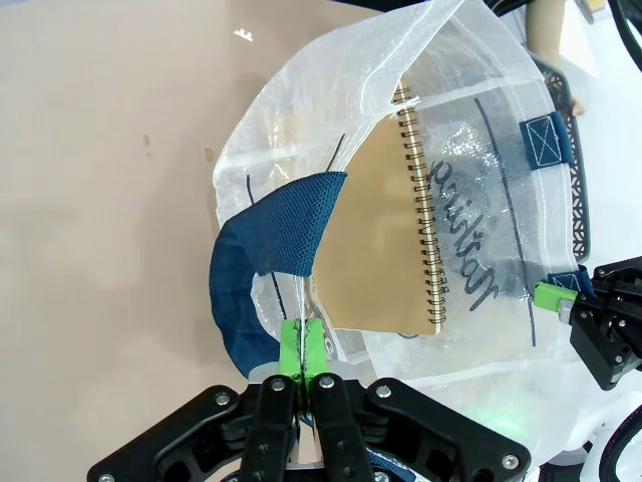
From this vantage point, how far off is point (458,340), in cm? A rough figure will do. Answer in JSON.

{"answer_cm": 25}

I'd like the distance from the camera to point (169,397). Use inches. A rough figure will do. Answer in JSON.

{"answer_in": 12}

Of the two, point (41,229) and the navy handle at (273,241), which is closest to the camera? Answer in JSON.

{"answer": "navy handle at (273,241)"}

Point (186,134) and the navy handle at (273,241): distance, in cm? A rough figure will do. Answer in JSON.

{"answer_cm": 22}

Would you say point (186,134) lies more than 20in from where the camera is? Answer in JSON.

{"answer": false}

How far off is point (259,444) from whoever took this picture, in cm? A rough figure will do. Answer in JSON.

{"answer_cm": 8}

